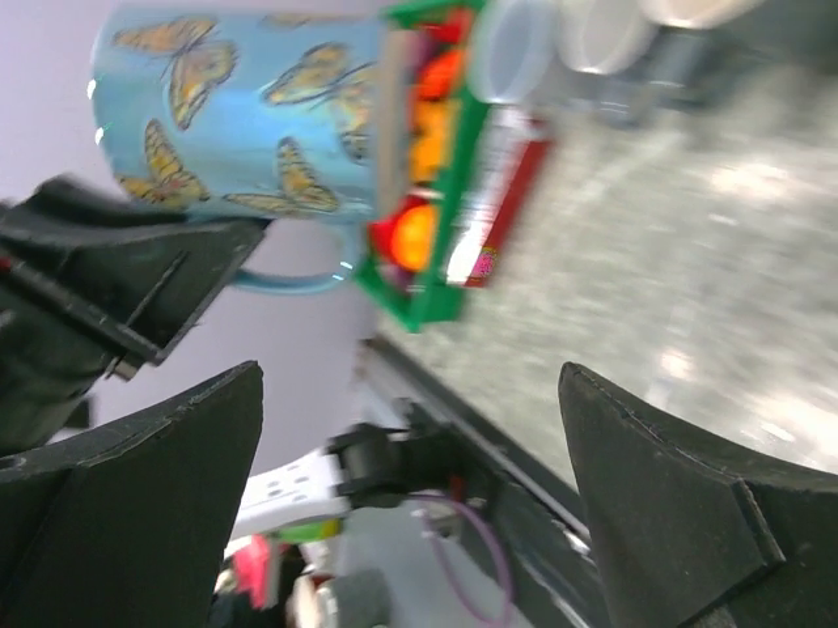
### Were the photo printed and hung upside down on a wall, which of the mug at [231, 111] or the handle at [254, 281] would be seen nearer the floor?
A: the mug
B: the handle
A

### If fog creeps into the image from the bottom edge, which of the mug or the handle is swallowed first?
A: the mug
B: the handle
B

